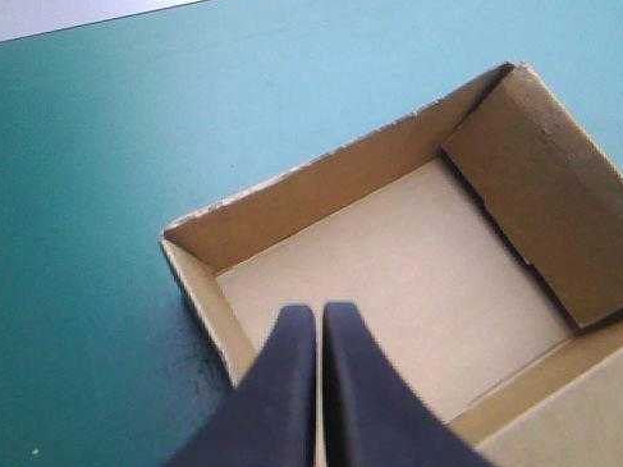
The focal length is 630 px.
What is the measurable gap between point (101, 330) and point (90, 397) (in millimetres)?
47

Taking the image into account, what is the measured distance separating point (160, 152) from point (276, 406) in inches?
19.02

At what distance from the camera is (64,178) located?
527 mm

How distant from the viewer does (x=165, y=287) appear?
49.5cm

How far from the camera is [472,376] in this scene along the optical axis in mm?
475

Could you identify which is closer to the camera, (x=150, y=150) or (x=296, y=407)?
(x=296, y=407)

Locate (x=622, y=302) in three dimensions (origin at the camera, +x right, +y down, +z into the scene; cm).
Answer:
(21.1, 4.6, 43.8)

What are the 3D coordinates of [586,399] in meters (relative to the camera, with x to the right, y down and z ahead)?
(0.149, 0.090, 0.354)

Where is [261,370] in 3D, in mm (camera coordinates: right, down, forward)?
(-7, 20, 93)

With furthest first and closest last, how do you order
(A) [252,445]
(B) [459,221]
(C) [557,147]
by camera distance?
(B) [459,221]
(C) [557,147]
(A) [252,445]

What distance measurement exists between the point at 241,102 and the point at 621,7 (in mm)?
400

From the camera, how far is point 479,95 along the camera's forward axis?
1.466 feet

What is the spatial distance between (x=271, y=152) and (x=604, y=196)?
26.6 cm

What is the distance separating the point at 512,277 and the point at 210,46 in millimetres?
341

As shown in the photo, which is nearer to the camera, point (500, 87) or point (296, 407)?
point (296, 407)

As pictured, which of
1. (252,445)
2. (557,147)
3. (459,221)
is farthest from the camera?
(459,221)

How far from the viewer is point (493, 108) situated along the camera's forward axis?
0.46 metres

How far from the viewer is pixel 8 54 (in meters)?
0.57

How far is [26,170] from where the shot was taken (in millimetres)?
528

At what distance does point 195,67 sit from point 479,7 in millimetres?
290

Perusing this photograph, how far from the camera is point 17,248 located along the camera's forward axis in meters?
0.50

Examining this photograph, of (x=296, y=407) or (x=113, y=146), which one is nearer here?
(x=296, y=407)

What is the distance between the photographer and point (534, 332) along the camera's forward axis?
0.49 metres
